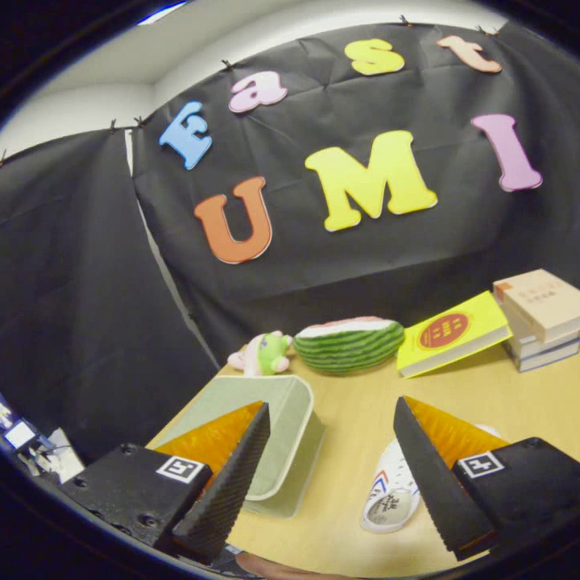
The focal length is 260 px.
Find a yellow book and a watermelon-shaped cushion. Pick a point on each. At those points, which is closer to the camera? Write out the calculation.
Yellow book: pixel (453, 332), depth ≈ 54.6 cm
Watermelon-shaped cushion: pixel (349, 344), depth ≈ 60.6 cm
Comparison: 54.6 < 60.6
Answer: yellow book
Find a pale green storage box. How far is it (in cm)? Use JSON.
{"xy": [288, 451], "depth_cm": 30.7}
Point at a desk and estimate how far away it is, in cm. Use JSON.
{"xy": [530, 403], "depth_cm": 33.9}
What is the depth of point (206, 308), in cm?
108.1
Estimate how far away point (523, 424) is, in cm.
30.0
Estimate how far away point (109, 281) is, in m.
0.813
